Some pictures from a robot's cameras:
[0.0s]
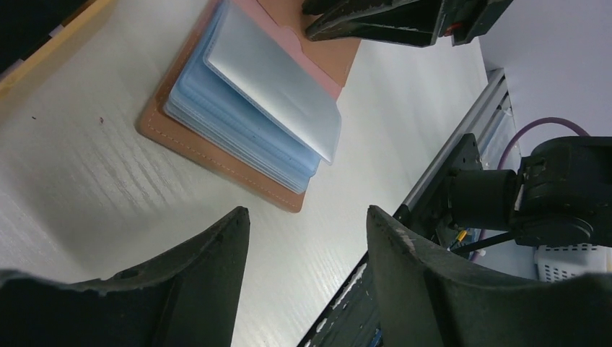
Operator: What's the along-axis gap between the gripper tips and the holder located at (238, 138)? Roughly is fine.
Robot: approx. 41 mm
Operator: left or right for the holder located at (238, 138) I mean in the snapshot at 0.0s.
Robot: left
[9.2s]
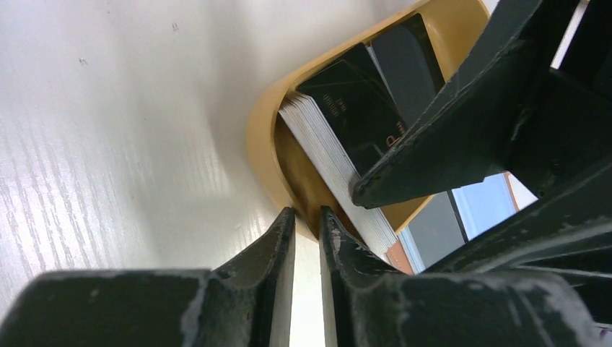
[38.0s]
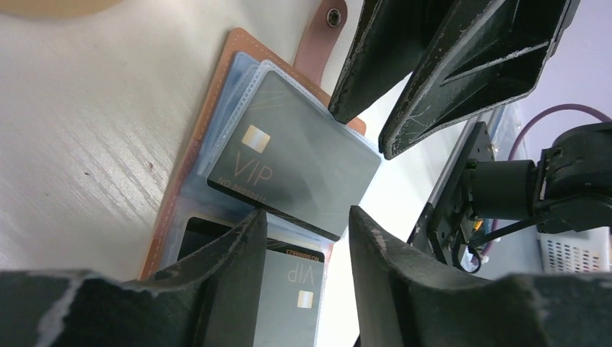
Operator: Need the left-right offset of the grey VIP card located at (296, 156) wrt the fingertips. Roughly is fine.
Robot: left by 5 mm
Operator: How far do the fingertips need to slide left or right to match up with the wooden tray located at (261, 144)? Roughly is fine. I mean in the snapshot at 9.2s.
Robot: left by 22 mm
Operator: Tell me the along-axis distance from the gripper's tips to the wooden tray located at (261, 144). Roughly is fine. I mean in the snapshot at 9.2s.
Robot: approx. 26 mm
